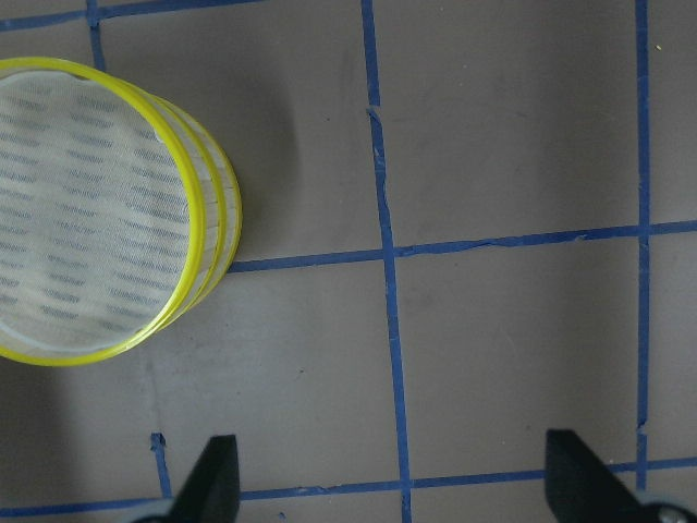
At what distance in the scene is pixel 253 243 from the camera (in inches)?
18.70

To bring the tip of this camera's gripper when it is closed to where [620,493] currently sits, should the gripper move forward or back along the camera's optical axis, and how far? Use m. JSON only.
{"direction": "back", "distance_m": 0.049}

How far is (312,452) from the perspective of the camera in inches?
20.04

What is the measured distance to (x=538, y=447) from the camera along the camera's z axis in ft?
1.65

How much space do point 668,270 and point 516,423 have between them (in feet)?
0.66

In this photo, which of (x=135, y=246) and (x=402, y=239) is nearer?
(x=135, y=246)

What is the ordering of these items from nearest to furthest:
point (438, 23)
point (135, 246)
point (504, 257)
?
point (135, 246)
point (438, 23)
point (504, 257)

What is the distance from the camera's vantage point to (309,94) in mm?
452

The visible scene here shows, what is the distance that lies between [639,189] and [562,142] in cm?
8.4

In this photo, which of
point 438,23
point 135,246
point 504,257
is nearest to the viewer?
point 135,246

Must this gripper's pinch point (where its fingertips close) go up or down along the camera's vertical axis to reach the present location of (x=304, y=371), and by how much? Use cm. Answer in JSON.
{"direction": "down", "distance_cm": 4.9}

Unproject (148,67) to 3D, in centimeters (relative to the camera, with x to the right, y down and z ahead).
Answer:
(-18.0, -17.3, 45.1)

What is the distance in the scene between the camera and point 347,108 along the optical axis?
1.488 feet

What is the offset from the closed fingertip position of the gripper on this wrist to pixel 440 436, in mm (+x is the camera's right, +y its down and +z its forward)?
(77, 116, 343)

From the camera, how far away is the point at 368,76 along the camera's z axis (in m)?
0.45

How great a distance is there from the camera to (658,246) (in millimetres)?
467

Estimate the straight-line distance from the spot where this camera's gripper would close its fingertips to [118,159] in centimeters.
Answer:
31.8

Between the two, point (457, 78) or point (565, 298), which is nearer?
point (457, 78)

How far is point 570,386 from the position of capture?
1.613 feet

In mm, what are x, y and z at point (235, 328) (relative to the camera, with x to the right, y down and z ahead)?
(-111, 65, 489)

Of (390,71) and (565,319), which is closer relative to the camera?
(390,71)

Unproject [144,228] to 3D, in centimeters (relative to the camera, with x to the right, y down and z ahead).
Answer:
(-15.8, -2.6, 38.9)

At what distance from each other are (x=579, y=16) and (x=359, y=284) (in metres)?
0.30

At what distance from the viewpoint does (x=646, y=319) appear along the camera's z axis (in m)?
0.48

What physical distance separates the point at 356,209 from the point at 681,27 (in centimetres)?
32.2

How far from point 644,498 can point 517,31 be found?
0.47m

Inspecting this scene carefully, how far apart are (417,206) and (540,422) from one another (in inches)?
9.67
